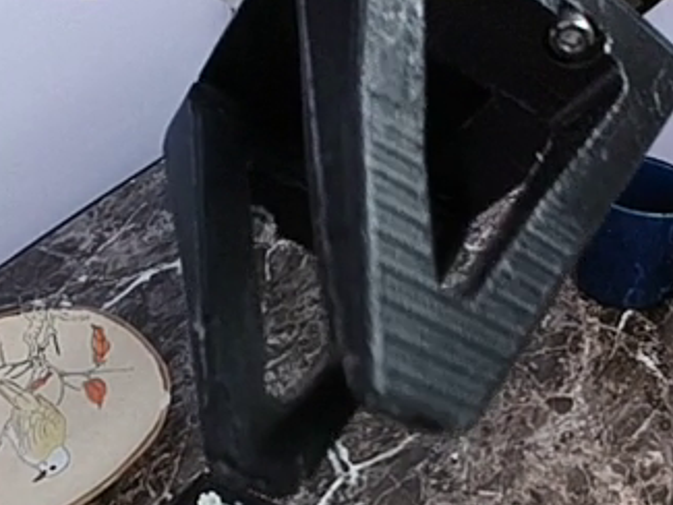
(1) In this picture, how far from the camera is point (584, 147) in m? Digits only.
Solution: 0.095
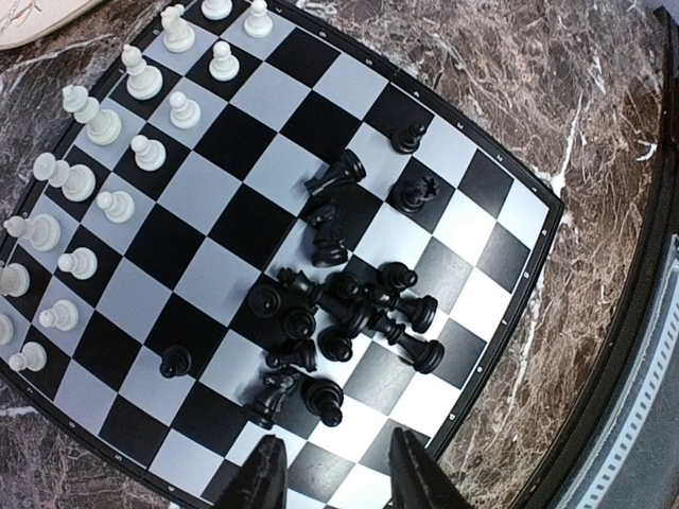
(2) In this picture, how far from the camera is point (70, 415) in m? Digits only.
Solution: 0.150
